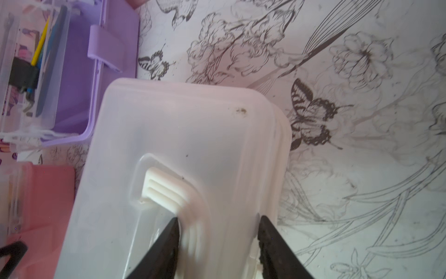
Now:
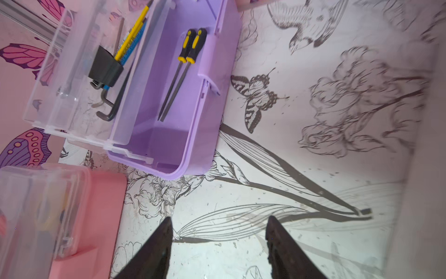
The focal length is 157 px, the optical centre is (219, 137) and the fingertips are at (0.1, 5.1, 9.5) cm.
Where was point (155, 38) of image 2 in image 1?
[64, 41]
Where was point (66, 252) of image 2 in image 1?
[19, 229]
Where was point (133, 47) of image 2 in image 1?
[46, 52]
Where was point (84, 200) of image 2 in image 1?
[28, 188]
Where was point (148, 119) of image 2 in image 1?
[79, 112]
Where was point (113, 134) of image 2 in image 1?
[39, 123]
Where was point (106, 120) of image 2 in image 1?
[35, 116]
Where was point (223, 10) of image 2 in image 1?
[105, 6]
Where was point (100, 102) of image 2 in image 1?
[29, 105]
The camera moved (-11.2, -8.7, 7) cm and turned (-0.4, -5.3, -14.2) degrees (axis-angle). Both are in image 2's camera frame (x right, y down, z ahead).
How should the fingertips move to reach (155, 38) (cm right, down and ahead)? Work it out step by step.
Same point in image 1: (64, 41)
Lens distortion: small, but non-square pixels can throw off triangulation
Estimated depth ≈ 22.9 cm
Right of the camera ≈ -9.2 cm
Down from the camera ≈ -13.5 cm
Offset = (right, down, depth) - fingertips = (-9.2, -13.5, 22.9) - (0.1, 5.1, 9.5) = (-9.3, -18.6, 13.4) cm
Between the fingers? no
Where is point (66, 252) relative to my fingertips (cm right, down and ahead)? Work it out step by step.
Same point in image 1: (19, 229)
Lens distortion: small
Without the rotation = (19, 229) rotated by (0.4, 5.3, 14.2) degrees = (40, 173)
Parallax in y = 173 - 252 = -79 px
Pixels from centre = 173 - 137 = 36 px
Depth = (focal length × move down - pixels from centre × move ahead) / parallax = (157 × (-8.7) - 36 × 7) / (-79) = (-1365.9 - 252) / (-79) = -1617.9 / (-79) = 20.5 cm
Right of the camera ≈ -20.0 cm
Down from the camera ≈ 14.2 cm
Offset = (right, down, depth) - fingertips = (-20.0, 14.2, 20.5) - (0.1, 5.1, 9.5) = (-20.1, 9.1, 11.0) cm
Between the fingers? no
